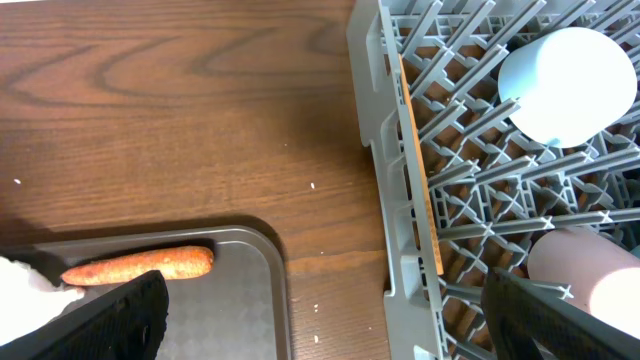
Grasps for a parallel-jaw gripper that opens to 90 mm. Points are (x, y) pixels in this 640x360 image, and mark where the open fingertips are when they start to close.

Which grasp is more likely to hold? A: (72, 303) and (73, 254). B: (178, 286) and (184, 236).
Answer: B

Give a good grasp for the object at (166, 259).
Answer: [[142, 285], [144, 241]]

